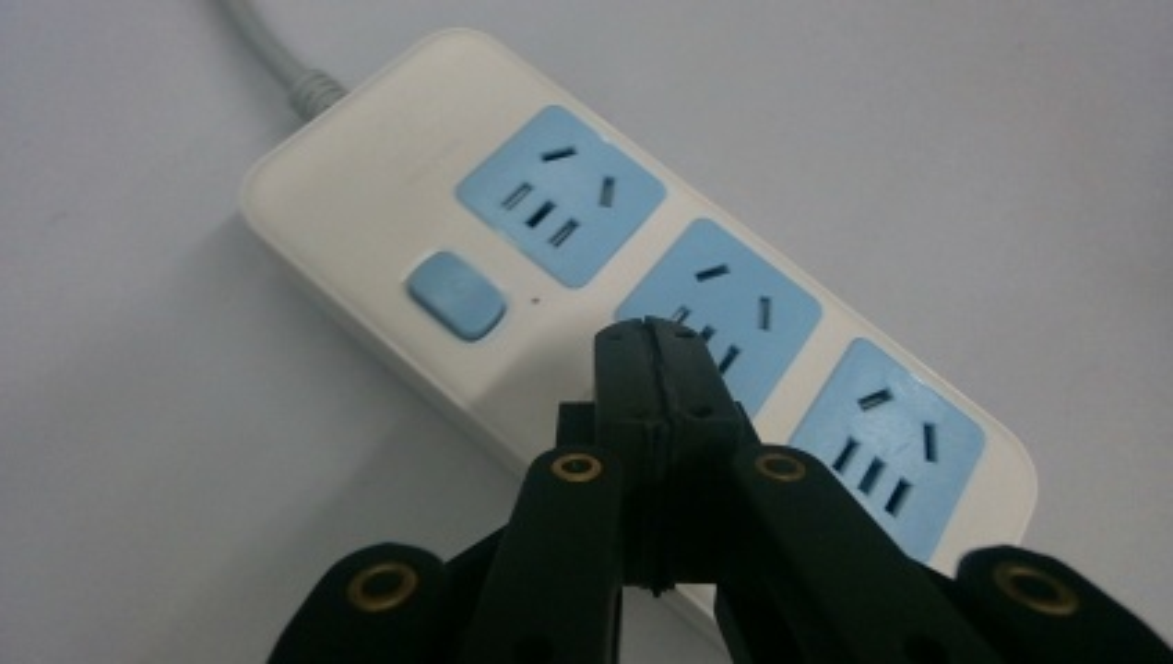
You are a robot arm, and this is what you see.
length (the blue switch):
1.9 cm.
the blue switch camera depth:
11.6 cm.
estimated width of the blue switch:
1.3 cm.
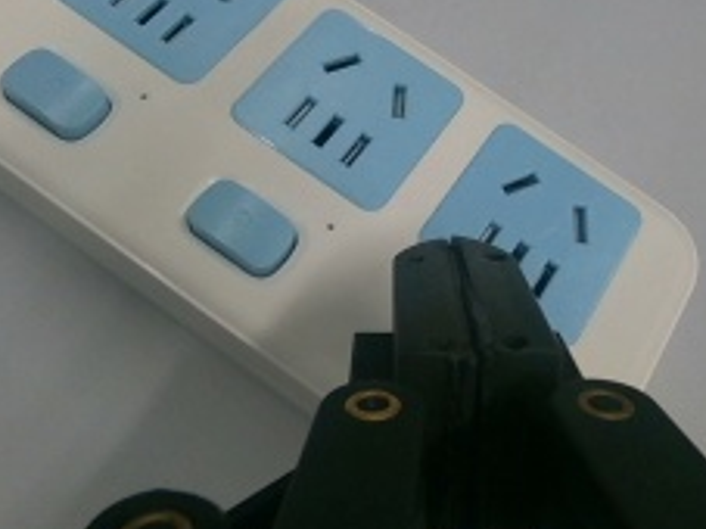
the blue switch at <247, 228> camera depth:
11.9 cm.
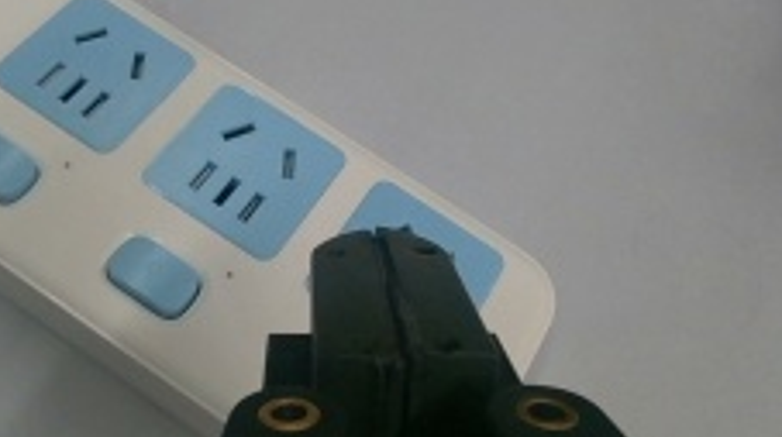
the blue switch at <153, 276> camera depth:
15.2 cm.
